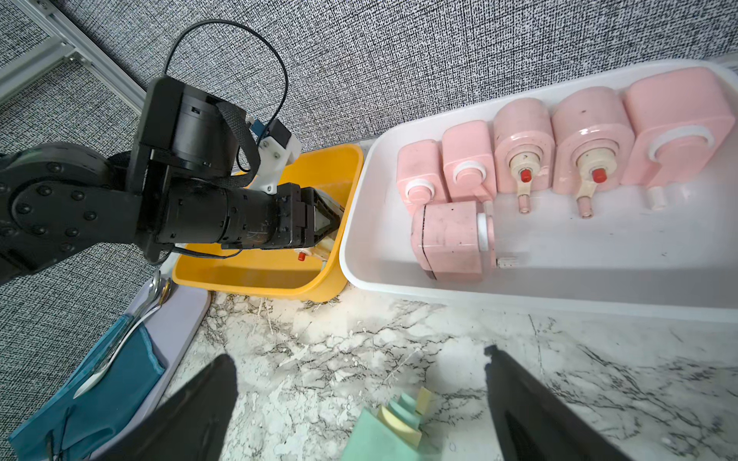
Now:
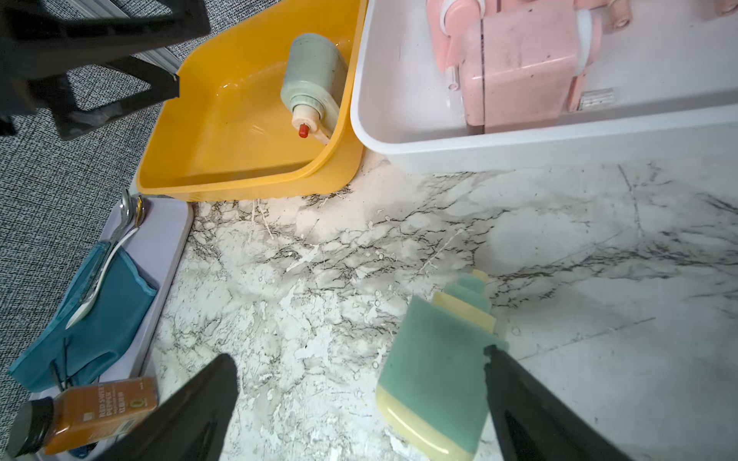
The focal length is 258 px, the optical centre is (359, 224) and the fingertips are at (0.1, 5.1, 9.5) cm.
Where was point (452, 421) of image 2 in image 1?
out of view
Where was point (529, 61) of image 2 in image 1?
[449, 243]
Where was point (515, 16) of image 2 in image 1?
[443, 210]
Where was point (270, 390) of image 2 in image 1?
out of view
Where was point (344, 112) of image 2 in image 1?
[335, 250]
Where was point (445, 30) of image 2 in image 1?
[409, 200]
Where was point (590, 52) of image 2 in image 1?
[488, 240]
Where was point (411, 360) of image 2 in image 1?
out of view
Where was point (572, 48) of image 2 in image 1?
[474, 239]
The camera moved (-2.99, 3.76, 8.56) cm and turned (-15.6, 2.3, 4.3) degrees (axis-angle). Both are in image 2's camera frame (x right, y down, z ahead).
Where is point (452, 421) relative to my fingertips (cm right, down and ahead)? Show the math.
In image 1: out of view, so can't triangulate
Estimated depth ≈ 12.4 cm
Right of the camera ≈ 4.5 cm
Down from the camera ≈ 8.9 cm
Offset = (right, down, depth) − fingertips = (4.5, 8.9, 12.4) − (0.1, 5.1, 9.5) = (4.4, 3.8, 2.9) cm
Between the fingers? no
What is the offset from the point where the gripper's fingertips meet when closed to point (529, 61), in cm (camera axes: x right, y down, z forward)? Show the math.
In image 1: (449, 243)
Lens distortion: small, but non-square pixels can throw off triangulation
Estimated depth ≈ 15.9 cm
Right of the camera ≈ 10.5 cm
Down from the camera ≈ -9.4 cm
Offset = (right, down, depth) − fingertips = (10.5, -9.4, 15.9) − (0.1, 5.1, 9.5) = (10.4, -14.5, 6.4) cm
Between the fingers? no
